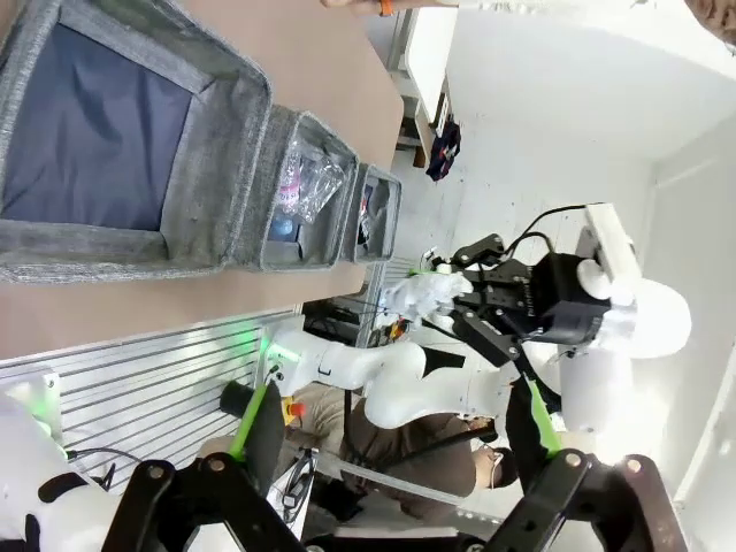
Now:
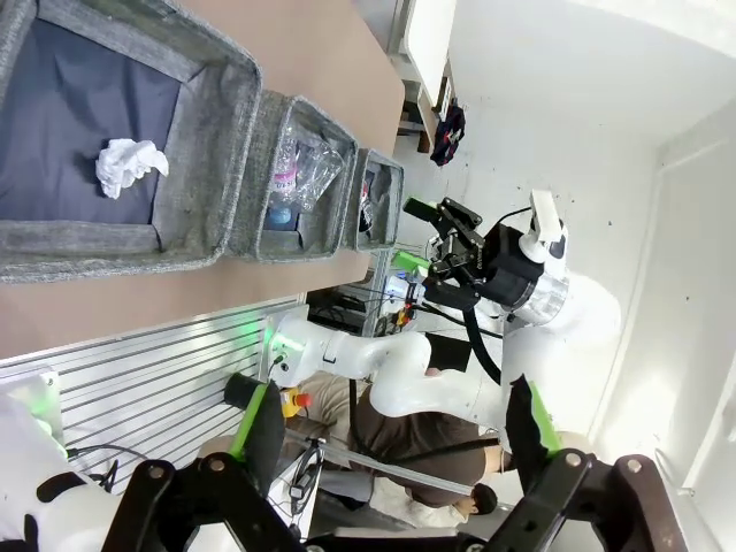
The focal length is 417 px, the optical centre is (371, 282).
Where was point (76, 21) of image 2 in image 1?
[96, 28]
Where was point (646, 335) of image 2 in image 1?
hidden
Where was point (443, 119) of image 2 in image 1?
[439, 134]
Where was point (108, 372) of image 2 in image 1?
[108, 375]
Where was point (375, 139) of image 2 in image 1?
[375, 154]
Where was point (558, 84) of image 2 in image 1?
[554, 101]
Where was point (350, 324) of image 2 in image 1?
[343, 336]
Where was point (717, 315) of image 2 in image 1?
[708, 331]
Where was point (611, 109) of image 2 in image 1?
[606, 127]
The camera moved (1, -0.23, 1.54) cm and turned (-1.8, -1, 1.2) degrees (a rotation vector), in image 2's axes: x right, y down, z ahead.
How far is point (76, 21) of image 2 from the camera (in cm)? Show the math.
In image 1: (96, 28)
Lens distortion: too large to triangulate
Depth ≈ 23.0 cm
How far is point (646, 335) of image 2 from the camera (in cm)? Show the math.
In image 1: hidden, so can't triangulate
Depth ≈ 285.1 cm
